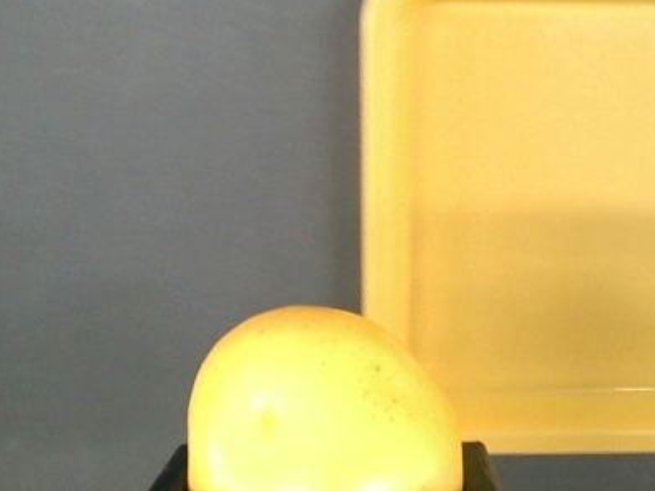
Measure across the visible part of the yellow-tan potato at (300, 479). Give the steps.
Physical size ≈ 5.9 cm
Edge pixels: (189, 477), (463, 483)
Apparent size = √((463 − 189)² + (483 − 477)²) = 274 px
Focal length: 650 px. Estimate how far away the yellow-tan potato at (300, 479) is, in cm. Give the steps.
Distance from the camera = focal length × physical size ÷ apparent size = 650 × 5.9 ÷ 274 = 14.0 cm
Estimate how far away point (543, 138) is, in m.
0.343
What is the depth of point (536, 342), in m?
0.373
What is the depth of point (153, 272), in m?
0.364
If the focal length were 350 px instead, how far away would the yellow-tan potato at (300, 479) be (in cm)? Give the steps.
Distance from the camera = focal length × physical size ÷ apparent size = 350 × 5.9 ÷ 274 = 7.5 cm
